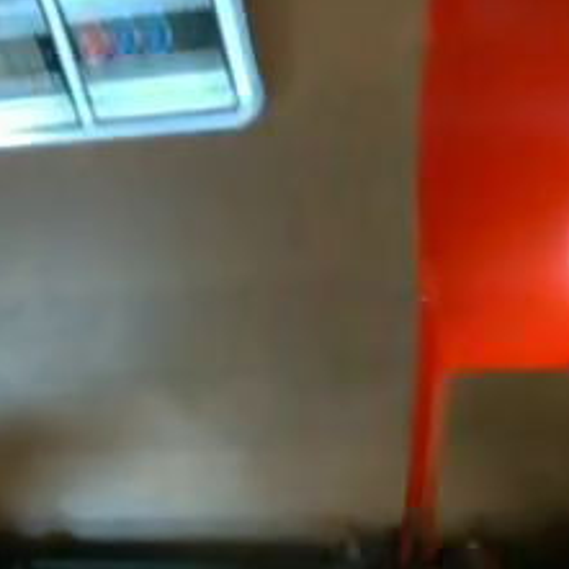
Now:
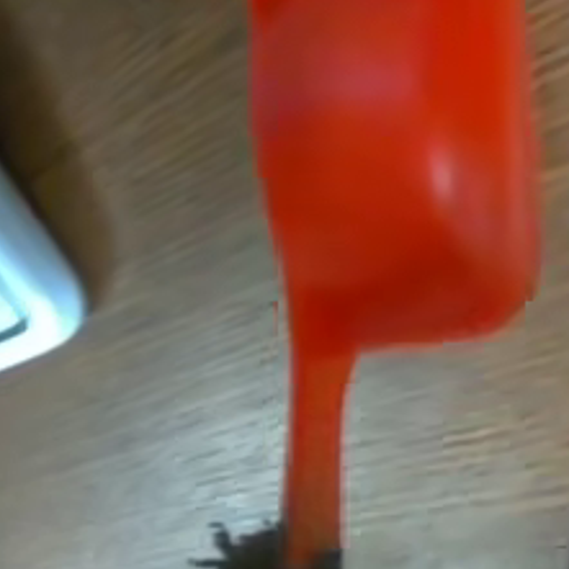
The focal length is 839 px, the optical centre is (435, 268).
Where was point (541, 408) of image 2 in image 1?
hidden
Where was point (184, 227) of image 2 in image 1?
[341, 84]
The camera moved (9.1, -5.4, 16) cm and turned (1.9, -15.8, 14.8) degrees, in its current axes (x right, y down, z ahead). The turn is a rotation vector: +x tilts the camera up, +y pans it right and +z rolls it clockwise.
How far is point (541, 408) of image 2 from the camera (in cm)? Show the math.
Match in image 1: hidden, so can't triangulate
Depth by eye ~ 16.0 cm
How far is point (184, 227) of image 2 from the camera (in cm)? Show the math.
Match in image 1: (341, 84)
Lens distortion: small
Without the rotation = (341, 84) rotated by (-1.9, 15.8, -14.8) degrees = (531, 113)
Parallax in x = 531 - 184 = 347 px
Pixels from centre = 531 - 435 = 96 px
Depth = (focal length * move right - pixels from centre * move ahead) / parallax = (839 * 9.1 - 96 * 16) / 347 = (7634.9 - 1536) / 347 = 6098.9 / 347 = 17.6 cm
